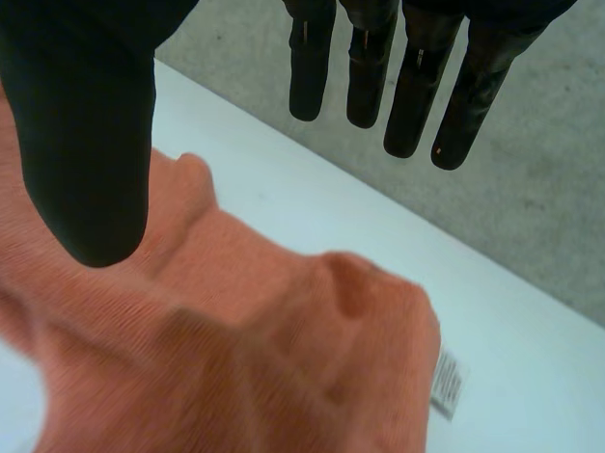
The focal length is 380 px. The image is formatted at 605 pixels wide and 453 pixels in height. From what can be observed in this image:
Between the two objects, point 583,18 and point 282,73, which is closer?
point 583,18

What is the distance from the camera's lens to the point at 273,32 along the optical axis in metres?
0.669

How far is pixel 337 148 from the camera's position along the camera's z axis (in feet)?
2.237

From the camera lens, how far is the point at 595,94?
0.496 m

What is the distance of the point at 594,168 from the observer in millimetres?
520

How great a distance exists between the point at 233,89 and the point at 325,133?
0.692ft

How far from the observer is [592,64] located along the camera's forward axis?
0.488 metres

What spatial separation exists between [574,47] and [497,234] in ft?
0.902

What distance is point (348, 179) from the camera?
0.641m

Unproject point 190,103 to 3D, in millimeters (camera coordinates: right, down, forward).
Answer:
(-190, -210, 644)

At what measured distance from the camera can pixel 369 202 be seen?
602 millimetres

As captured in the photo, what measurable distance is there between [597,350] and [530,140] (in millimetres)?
305

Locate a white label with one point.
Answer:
(446,381)

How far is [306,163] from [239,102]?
218 millimetres

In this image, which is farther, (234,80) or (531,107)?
(234,80)

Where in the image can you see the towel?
(237, 352)

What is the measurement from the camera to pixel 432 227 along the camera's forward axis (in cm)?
61.0

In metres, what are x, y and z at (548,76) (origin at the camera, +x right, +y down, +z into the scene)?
(0.335, -0.205, 0.513)
